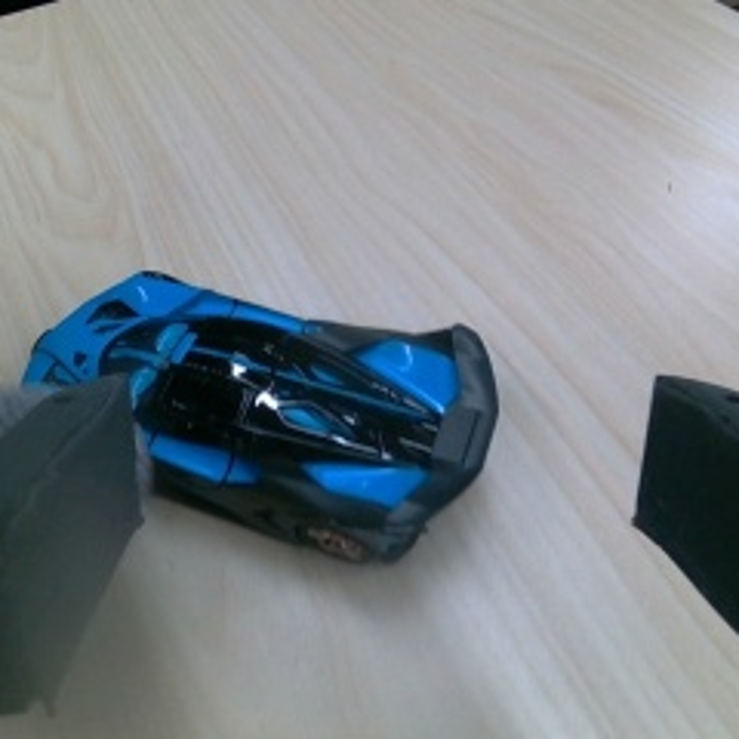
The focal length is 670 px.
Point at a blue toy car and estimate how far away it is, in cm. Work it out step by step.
Pixel: (318, 423)
Opposite edges: (238, 522), (275, 313)
Size in pixels = sqrt((275 - 238)^2 + (522 - 313)^2) = 212 px
Physical size ≈ 6.3 cm
Depth = focal length * physical size / size in pixels = 670 * 6.3 / 212 = 19.9 cm
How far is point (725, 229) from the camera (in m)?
0.256
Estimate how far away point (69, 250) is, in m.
0.278
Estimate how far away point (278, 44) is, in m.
0.364
